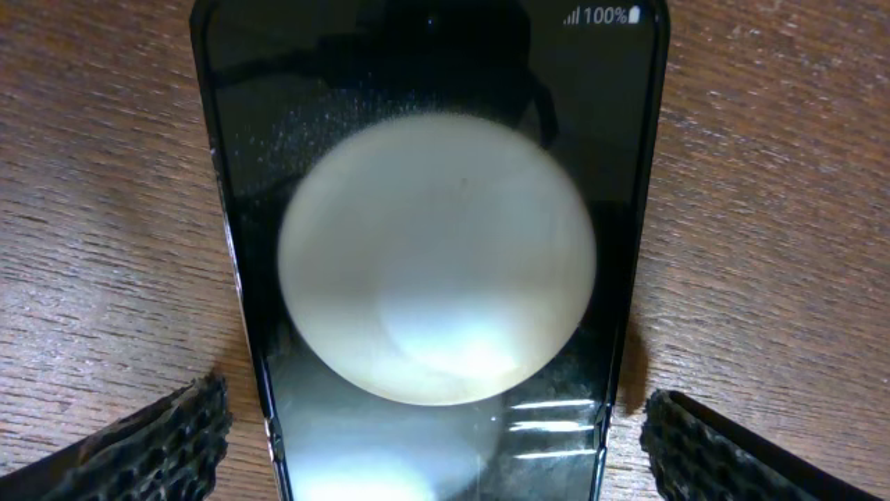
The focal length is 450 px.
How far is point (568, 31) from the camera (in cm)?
7.4
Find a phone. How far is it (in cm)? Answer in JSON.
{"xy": [320, 67], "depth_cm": 7.4}
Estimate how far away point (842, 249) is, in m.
0.094
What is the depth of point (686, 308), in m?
0.097
